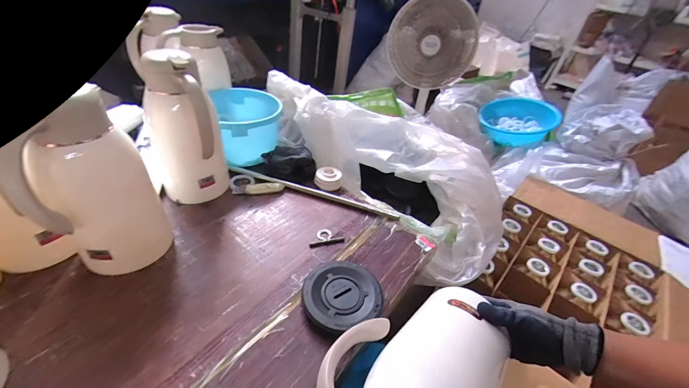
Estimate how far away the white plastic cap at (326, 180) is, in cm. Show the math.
Endpoints: (313, 179), (342, 179)
Real span: about 6.9 cm
Span in pixels = 342 - 313 = 29 px
Focal length: about 300 px
Depth = focal length * real span / span in pixels = 300 * 6.9 / 29 = 71.4 cm
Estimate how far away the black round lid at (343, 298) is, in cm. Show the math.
Endpoints: (301, 299), (384, 299)
Real span: about 13.3 cm
Span in pixels = 384 - 301 = 83 px
Depth = focal length * real span / span in pixels = 300 * 13.3 / 83 = 48.1 cm
